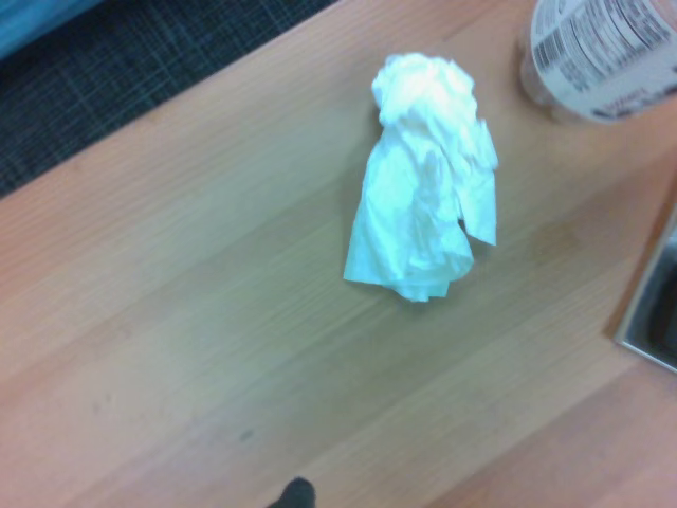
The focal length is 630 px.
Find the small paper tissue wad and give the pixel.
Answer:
(426,177)

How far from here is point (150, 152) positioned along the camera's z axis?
307 mm

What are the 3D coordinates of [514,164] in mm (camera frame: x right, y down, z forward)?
(83, -46, 315)

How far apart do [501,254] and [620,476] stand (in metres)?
0.122

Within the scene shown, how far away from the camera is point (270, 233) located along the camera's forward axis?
1.000 feet

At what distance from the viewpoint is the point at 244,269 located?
0.302 meters

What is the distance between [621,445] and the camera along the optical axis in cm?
31.2

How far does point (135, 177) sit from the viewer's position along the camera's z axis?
1.003 feet

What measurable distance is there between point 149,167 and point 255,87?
0.064m

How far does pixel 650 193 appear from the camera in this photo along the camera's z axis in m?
0.320

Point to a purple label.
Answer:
(598,53)

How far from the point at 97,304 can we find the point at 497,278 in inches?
7.49

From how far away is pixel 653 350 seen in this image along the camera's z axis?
12.20 inches

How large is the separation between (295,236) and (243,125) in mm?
60

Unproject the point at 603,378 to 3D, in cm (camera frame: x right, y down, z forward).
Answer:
(12.5, 5.9, 31.3)

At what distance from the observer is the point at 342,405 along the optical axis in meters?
0.299
